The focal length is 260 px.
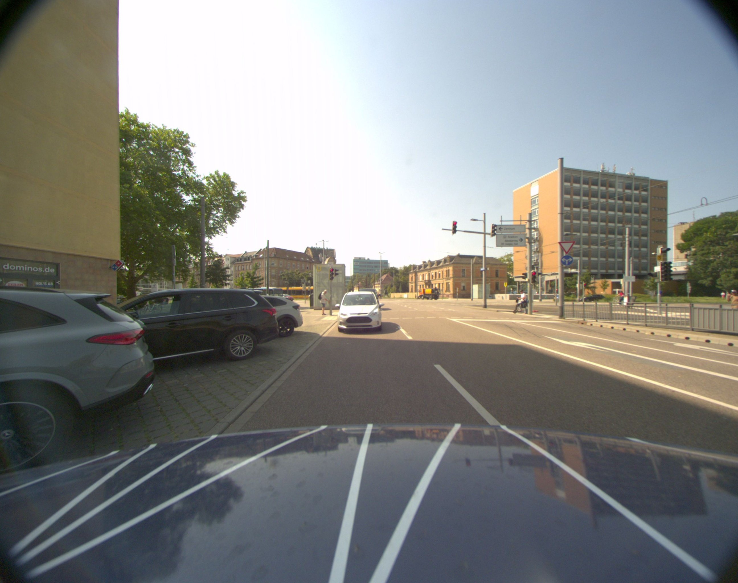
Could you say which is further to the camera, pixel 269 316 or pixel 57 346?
pixel 269 316

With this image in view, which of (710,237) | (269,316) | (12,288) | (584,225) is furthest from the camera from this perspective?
(584,225)

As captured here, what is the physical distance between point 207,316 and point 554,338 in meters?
10.8

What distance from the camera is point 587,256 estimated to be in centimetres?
7762

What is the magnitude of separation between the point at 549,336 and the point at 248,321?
9590 mm

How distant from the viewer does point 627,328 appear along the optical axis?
35.7ft

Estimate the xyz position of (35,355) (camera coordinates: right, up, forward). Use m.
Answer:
(-3.01, -0.55, 2.32)

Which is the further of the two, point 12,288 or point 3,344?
point 12,288

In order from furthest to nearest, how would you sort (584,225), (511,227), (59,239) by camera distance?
(584,225), (511,227), (59,239)

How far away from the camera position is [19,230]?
32.8 ft

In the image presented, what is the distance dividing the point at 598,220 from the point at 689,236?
18938 millimetres

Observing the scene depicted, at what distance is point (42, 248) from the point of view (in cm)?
1071

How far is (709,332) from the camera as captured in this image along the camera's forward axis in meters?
8.35

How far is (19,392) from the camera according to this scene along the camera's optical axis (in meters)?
2.15

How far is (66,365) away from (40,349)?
25 centimetres

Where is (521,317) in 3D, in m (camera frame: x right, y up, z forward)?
(9.91, -1.50, 16.99)

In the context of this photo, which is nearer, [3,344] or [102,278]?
[3,344]

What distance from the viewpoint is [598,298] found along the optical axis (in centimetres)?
4421

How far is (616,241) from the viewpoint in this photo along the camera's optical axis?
79.9 metres

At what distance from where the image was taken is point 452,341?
8300 millimetres

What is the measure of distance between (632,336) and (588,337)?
2355 millimetres

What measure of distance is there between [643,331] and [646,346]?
3.20 m

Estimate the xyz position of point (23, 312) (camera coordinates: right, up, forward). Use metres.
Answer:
(-3.22, -0.17, 2.41)
